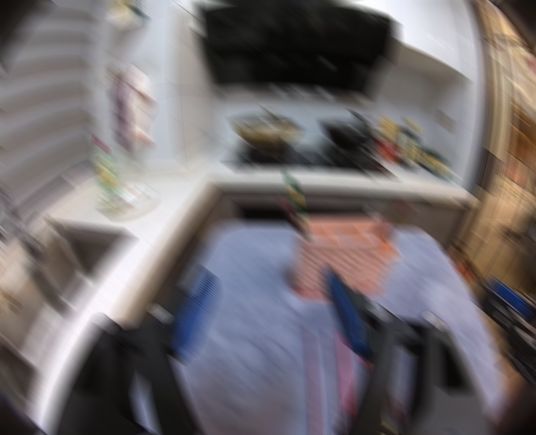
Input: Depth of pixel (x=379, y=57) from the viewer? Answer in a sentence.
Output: I'd say 0.658 m.
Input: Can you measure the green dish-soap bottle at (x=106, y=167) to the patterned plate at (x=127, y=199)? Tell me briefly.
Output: Best guess: 0.247 m.
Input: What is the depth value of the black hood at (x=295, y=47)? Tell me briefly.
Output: Close to 0.724 m.
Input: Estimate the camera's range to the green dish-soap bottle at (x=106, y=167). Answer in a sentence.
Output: It's 0.641 m away.
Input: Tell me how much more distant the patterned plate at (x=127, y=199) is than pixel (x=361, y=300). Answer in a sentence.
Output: Depth difference is 0.500 m.
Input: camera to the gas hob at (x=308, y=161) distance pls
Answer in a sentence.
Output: Its depth is about 0.853 m.
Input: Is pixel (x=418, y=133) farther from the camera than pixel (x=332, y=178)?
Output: yes
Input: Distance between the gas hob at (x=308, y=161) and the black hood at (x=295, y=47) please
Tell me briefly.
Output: ~0.580 m
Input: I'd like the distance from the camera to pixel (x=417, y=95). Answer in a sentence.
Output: I'd estimate 0.948 m.
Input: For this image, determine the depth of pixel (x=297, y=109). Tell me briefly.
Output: Maybe 1.120 m.
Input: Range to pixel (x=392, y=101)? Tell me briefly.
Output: About 1.008 m.
